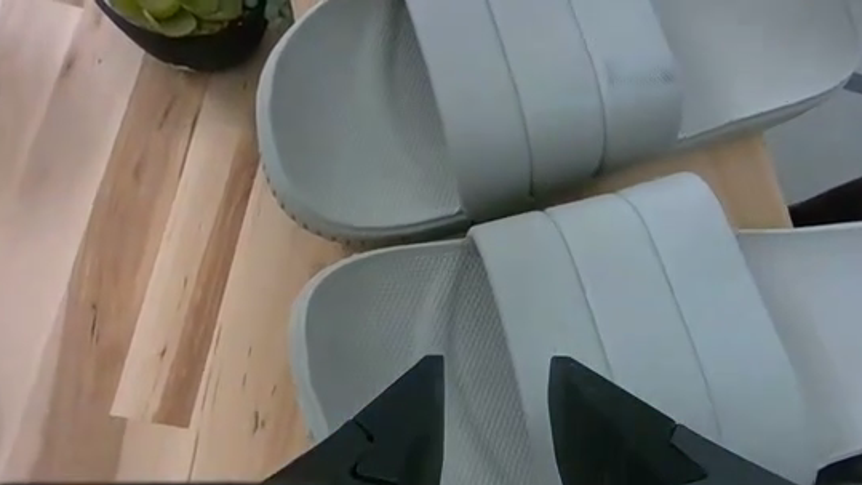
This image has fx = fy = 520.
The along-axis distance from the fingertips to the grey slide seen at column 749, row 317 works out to 28 mm.
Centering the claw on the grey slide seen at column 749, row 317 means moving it 65 mm right and 3 mm up.
